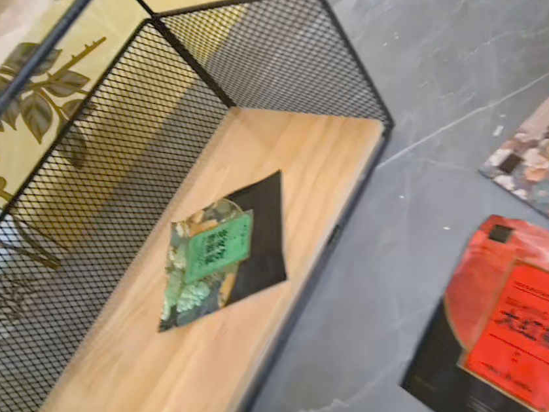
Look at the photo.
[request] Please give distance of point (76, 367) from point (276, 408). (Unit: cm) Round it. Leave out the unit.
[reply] 17
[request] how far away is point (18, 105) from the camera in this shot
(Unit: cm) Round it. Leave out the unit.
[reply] 43
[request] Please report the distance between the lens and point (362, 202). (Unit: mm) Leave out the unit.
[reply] 252
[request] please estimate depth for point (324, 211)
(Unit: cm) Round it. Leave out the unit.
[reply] 24
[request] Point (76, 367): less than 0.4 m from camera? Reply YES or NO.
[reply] YES.
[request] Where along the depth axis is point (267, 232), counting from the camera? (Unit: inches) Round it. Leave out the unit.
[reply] 10
